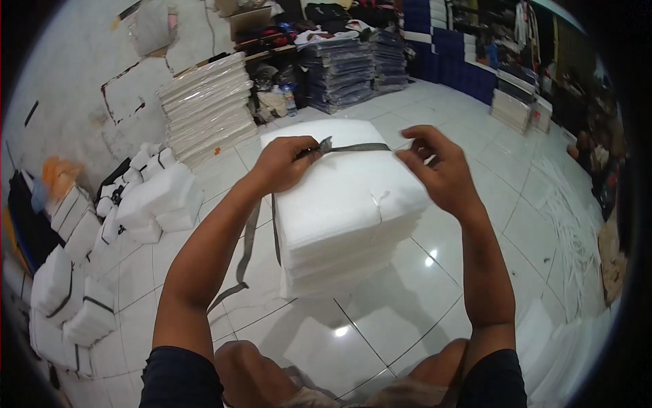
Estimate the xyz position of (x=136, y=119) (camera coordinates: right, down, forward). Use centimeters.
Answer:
(-194.0, -94.3, 150.2)

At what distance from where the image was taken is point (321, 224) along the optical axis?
0.287 meters

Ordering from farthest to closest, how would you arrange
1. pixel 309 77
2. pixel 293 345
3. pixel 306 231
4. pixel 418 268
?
pixel 309 77 → pixel 418 268 → pixel 293 345 → pixel 306 231

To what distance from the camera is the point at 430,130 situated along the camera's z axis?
216 millimetres

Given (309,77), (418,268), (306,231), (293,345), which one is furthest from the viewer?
(309,77)

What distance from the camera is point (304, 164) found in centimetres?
32.0

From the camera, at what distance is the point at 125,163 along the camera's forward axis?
57.59 inches

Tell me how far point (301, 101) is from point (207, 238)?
1.848 metres

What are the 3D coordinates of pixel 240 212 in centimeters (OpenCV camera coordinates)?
(-10.6, 0.9, 28.9)

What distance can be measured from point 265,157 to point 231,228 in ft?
0.382

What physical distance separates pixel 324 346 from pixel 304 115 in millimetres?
1696

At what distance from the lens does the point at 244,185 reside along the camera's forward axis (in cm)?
29.3

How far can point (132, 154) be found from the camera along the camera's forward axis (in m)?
1.609

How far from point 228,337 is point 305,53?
2.205 m

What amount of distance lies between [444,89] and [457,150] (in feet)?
8.561

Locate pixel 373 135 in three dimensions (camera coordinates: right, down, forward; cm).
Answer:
(12.6, -14.9, 41.3)

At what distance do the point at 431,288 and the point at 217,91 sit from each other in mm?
1695

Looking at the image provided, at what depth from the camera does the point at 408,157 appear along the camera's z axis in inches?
9.71

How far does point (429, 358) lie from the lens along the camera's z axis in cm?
26.3

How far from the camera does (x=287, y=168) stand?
11.95 inches

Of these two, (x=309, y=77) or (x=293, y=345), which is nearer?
(x=293, y=345)

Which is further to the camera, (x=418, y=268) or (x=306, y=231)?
(x=418, y=268)
